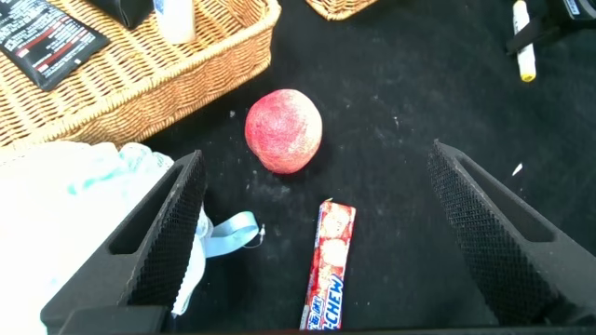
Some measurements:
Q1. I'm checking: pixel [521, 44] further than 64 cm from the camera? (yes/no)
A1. No

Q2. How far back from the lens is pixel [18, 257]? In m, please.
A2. 0.149 m

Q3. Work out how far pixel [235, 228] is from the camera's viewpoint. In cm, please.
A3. 25.0 cm

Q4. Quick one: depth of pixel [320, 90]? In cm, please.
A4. 33.3 cm

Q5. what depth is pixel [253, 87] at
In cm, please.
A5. 32.0 cm

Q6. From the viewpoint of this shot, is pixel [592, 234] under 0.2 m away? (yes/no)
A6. No

